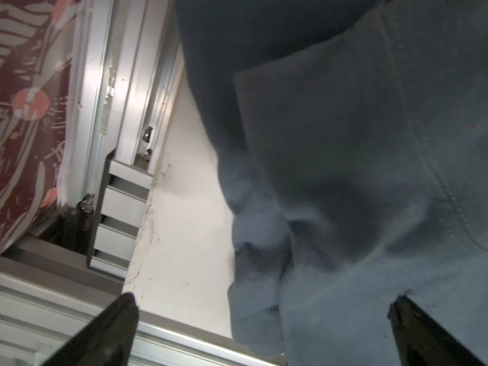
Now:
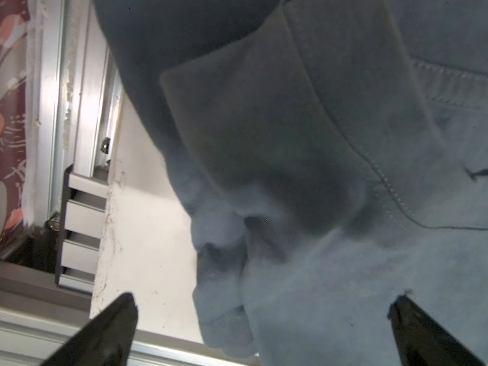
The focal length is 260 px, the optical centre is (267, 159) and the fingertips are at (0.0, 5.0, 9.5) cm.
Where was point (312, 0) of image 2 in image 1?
[416, 6]
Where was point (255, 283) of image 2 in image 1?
[296, 288]
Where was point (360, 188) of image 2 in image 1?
[421, 205]
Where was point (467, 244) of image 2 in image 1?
out of view
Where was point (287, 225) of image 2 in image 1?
[339, 235]
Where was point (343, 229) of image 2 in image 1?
[394, 243]
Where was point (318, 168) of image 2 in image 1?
[385, 181]
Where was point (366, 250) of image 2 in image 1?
[414, 265]
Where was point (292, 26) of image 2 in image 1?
[391, 33]
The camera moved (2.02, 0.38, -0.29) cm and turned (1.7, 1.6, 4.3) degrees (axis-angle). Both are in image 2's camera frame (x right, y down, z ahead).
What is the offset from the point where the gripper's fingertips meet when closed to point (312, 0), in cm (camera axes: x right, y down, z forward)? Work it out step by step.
Same point in image 1: (416, 6)
Lens distortion: small
Without the rotation = (416, 6) rotated by (-1.7, -1.6, -4.3) degrees = (393, 8)
Disparity in x = 393 - 312 = 81 px
Pixels from centre = 393 - 267 = 126 px
Depth = (focal length · move right - pixels from centre · move ahead) / disparity = (260 · 2.02 - 126 · (-0.29)) / 81 = (525.2 - (-36.54)) / 81 = 561.74 / 81 = 6.9 cm
Right of the camera ≈ 1.2 cm
Down from the camera ≈ -4.0 cm
Offset = (right, down, depth) - fingertips = (1.2, -4.0, 6.9) - (0.0, 5.0, 9.5) = (1.2, -9.0, -2.6) cm
Between the fingers? no
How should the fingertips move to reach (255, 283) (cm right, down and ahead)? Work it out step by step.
Same point in image 1: (296, 288)
Lens distortion: small
Without the rotation = (296, 288) rotated by (-1.7, -1.6, -4.3) degrees = (299, 295)
Disparity in x = 299 - 255 = 44 px
Pixels from centre = 299 - 267 = 32 px
Depth = (focal length · move right - pixels from centre · move ahead) / disparity = (260 · 2.02 - 32 · (-0.29)) / 44 = (525.2 - (-9.28)) / 44 = 534.48 / 44 = 12.1 cm
Right of the camera ≈ -0.6 cm
Down from the camera ≈ 5.4 cm
Offset = (right, down, depth) - fingertips = (-0.6, 5.4, 12.1) - (0.0, 5.0, 9.5) = (-0.6, 0.4, 2.6) cm
Between the fingers? no
